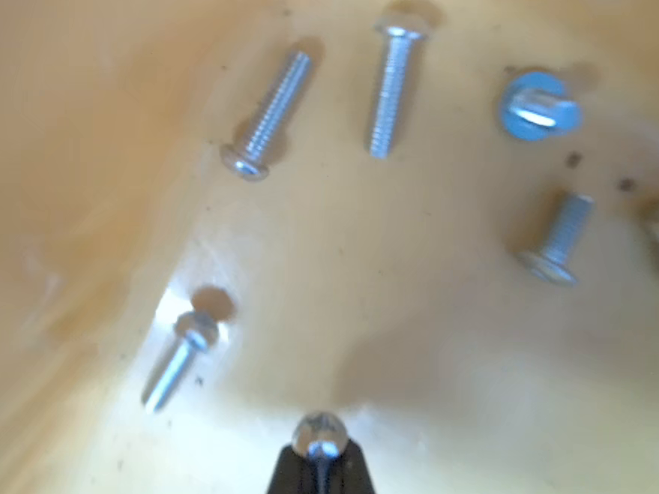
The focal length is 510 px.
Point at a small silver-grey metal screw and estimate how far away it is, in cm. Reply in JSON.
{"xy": [241, 155], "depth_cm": 9.6}
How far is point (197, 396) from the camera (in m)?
0.11
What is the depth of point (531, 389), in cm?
10.8
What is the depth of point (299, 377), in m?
0.11
